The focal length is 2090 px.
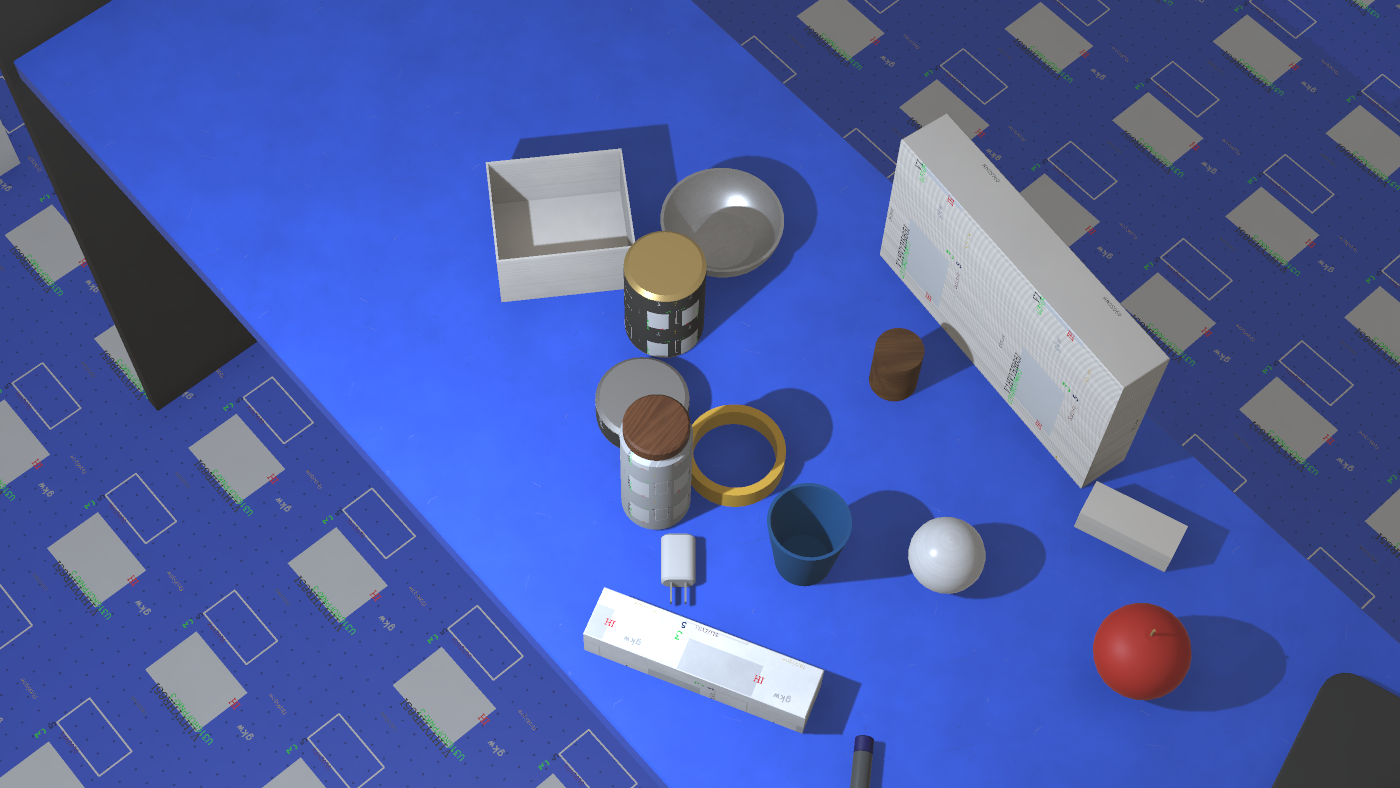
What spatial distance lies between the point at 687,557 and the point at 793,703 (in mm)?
167

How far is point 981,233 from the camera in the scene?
179.3cm

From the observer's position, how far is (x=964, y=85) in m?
3.010

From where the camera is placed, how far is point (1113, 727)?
5.846 ft

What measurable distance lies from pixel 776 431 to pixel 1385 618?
1.123 metres

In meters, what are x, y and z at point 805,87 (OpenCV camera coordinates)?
(0.151, -0.440, 3.002)

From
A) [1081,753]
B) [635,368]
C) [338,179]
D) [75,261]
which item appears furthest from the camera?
[75,261]

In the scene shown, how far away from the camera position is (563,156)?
1959 millimetres

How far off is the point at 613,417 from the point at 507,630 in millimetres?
795

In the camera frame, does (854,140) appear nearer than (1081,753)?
No

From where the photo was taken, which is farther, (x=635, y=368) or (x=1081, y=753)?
(x=635, y=368)

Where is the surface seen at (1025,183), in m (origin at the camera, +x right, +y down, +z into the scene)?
(0.456, -0.295, 2.932)

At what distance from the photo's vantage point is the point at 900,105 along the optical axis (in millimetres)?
2991

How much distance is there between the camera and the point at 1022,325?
5.961 ft

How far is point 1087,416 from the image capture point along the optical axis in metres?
1.801

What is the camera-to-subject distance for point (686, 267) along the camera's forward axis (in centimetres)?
186.0

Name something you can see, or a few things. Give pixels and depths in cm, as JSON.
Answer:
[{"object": "plug", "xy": [677, 561], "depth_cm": 182.3}]

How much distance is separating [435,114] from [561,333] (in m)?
0.280
